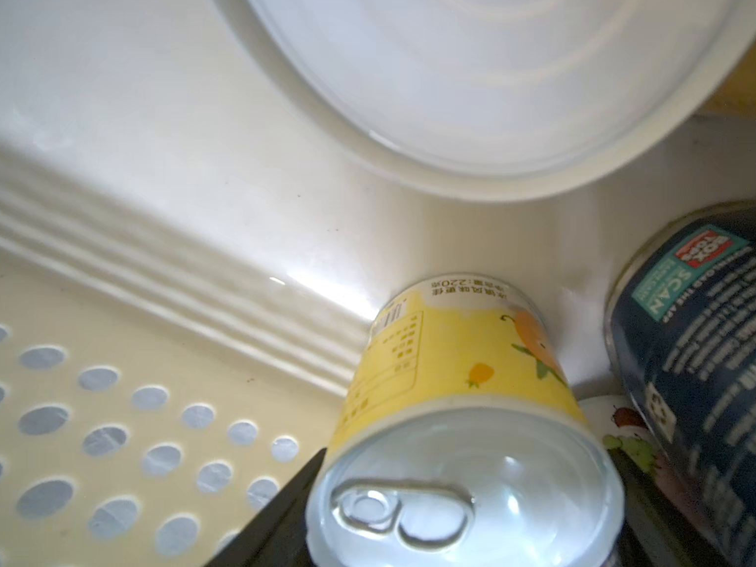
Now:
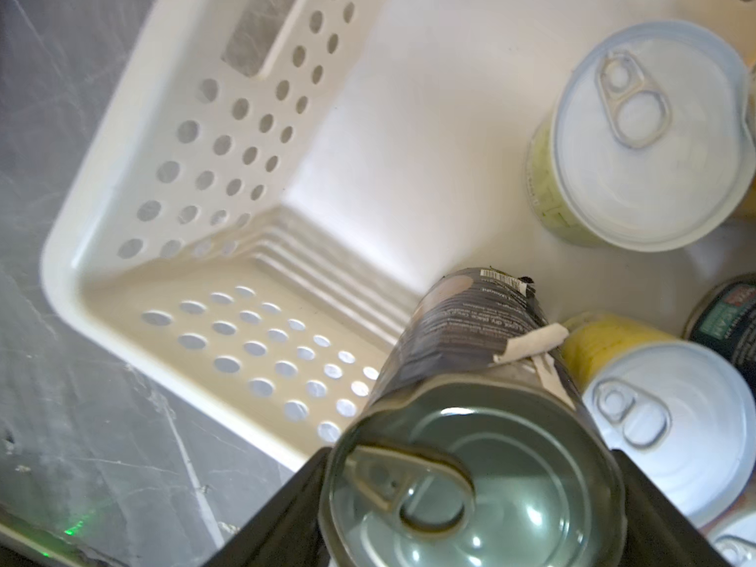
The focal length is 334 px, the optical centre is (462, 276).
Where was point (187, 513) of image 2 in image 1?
out of view
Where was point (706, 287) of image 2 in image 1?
[655, 223]
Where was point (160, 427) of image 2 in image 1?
out of view
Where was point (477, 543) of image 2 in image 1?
out of view
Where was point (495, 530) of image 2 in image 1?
out of view
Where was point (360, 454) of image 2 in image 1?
moved
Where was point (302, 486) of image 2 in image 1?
on the gripper
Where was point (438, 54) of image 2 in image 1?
out of view
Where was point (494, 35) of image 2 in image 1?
out of view
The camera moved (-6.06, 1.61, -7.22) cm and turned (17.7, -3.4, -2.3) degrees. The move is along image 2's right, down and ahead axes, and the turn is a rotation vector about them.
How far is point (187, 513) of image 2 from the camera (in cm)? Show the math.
Same point in image 1: out of view, so can't triangulate
Depth by eye ≈ 21.0 cm
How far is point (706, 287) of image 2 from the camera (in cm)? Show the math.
Same point in image 1: (655, 223)
Lens distortion: small
Without the rotation = (655, 223) rotated by (-17.7, 3.4, 2.3) degrees = (683, 336)
Parallax in y = 336 − 287 = 49 px
Pixels from centre = 336 − 276 = 60 px
Depth = (focal length × move down − pixels from centre × move ahead) ÷ parallax = (334 × 1.61 − 60 × (-7.22)) ÷ 49 = (537.74 − (-433.2)) ÷ 49 = 970.94 ÷ 49 = 19.8 cm
